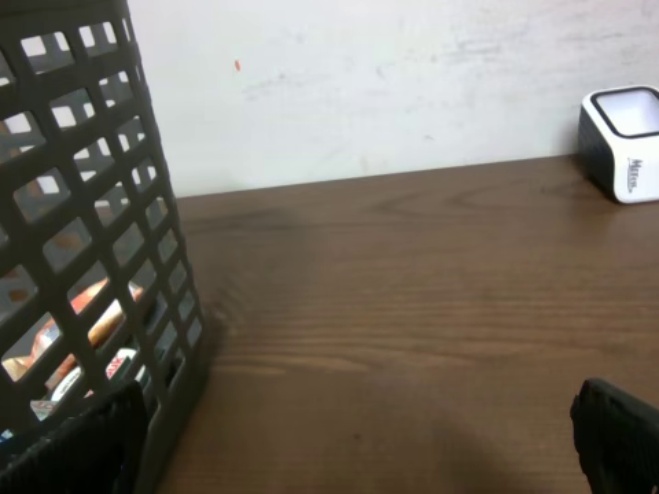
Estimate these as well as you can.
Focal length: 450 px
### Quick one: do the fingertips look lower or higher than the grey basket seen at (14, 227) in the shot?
Lower

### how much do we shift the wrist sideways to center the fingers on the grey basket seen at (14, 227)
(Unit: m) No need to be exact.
Left by 0.12 meters

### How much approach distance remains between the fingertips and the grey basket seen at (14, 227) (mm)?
About 71 millimeters

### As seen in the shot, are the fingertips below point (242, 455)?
No

